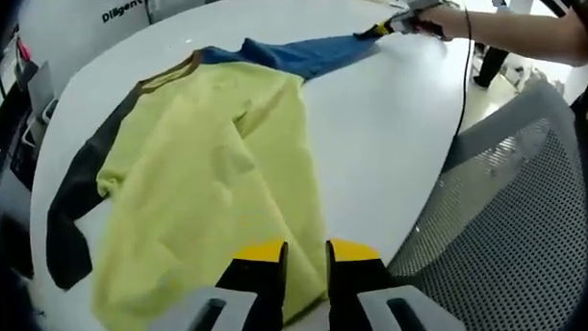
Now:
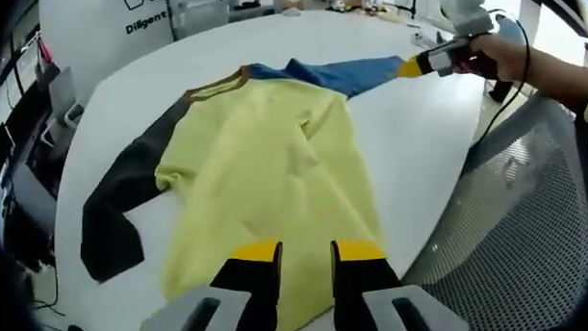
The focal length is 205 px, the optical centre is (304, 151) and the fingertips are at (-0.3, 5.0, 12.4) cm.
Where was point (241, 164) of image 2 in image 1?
[170, 166]
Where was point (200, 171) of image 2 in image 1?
[127, 178]
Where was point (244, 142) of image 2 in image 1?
[176, 141]
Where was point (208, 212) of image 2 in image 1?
[131, 225]
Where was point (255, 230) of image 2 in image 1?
[171, 244]
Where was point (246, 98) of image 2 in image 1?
[190, 87]
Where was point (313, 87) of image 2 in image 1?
[266, 70]
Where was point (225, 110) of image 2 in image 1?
[166, 102]
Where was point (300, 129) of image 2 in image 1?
[233, 123]
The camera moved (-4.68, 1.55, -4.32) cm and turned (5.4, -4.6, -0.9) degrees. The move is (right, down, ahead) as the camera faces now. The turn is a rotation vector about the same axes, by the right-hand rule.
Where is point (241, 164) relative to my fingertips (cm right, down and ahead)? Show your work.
Same point in image 1: (170, 166)
Lens distortion: too large to triangulate
Estimated depth ≈ 21.8 cm
Right of the camera ≈ -7.0 cm
Down from the camera ≈ 1.4 cm
Offset = (right, down, depth) - fingertips = (-7.0, 1.4, 21.8) - (-0.3, 5.0, 12.4) = (-6.7, -3.6, 9.4) cm
Between the fingers? no
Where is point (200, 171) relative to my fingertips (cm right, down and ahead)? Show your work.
Same point in image 1: (127, 178)
Lens distortion: too large to triangulate
Estimated depth ≈ 18.8 cm
Right of the camera ≈ -10.5 cm
Down from the camera ≈ 2.1 cm
Offset = (right, down, depth) - fingertips = (-10.5, 2.1, 18.8) - (-0.3, 5.0, 12.4) = (-10.2, -2.9, 6.4) cm
Between the fingers? no
